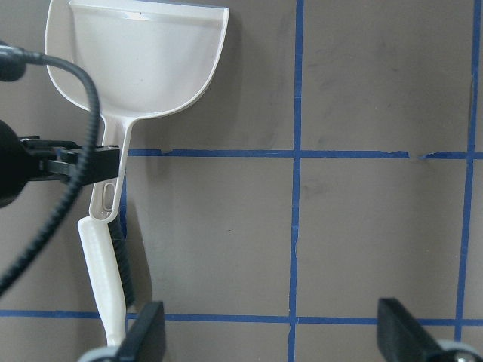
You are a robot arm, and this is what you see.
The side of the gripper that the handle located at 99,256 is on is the left.
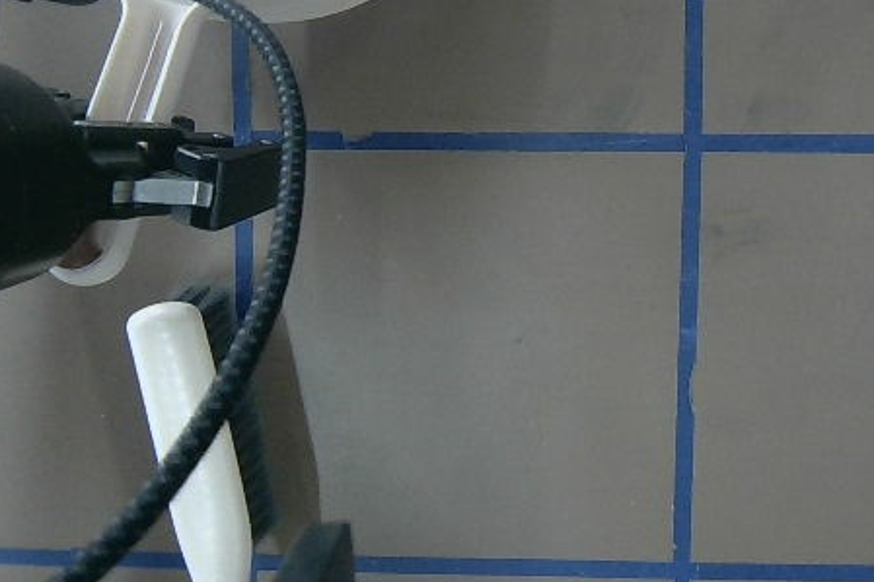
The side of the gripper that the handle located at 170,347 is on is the left.
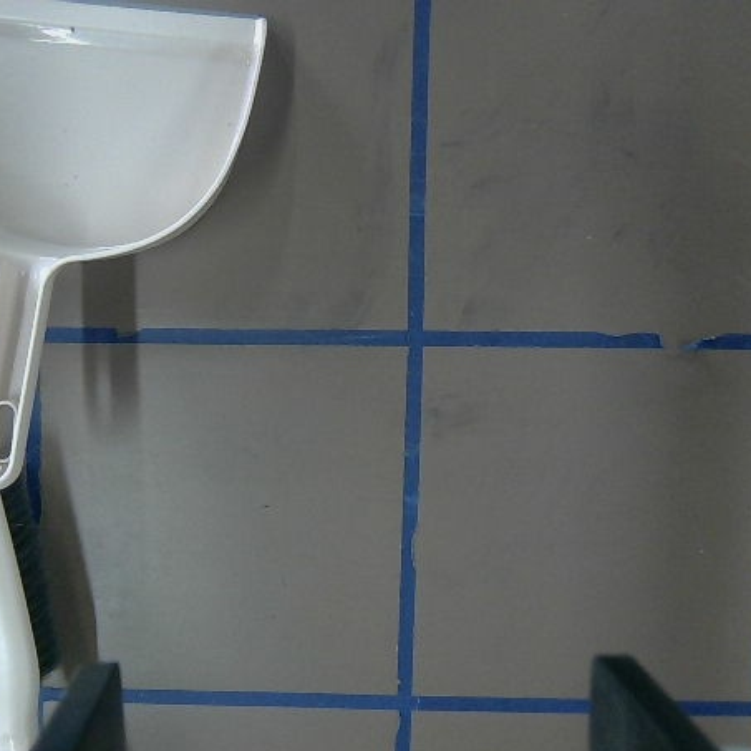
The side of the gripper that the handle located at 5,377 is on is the left.
